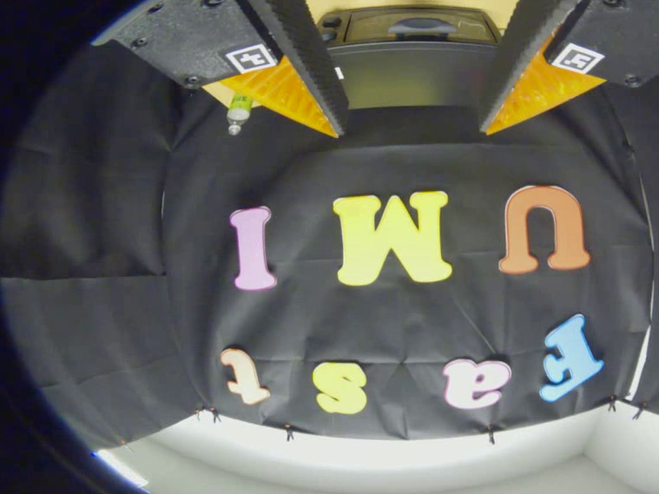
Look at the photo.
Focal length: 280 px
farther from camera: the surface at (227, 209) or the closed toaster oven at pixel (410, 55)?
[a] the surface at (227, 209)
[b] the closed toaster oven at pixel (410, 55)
a
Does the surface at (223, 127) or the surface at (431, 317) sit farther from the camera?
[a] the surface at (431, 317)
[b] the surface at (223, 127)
b
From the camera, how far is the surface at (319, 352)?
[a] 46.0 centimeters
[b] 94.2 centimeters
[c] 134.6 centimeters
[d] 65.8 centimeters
b
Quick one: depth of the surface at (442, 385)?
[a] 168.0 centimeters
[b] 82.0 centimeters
b
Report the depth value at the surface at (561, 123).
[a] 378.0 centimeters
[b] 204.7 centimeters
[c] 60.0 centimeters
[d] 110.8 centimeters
c
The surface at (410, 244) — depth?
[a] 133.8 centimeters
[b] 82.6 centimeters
b
